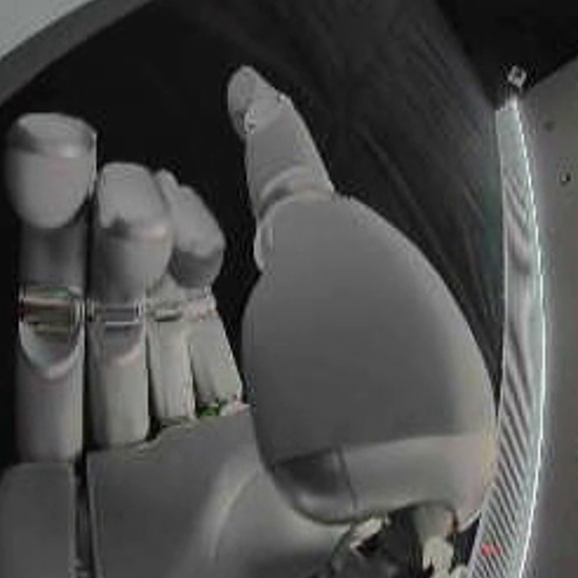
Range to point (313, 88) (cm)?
Approximately 86.5 centimetres.
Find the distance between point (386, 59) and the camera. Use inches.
It's 47.9 inches away.
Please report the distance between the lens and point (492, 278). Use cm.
Close to 155.6 centimetres.
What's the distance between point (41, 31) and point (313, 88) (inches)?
Just about 33.3 inches.
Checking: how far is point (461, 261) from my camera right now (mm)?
Looks like 1309 millimetres.
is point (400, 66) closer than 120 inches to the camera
yes
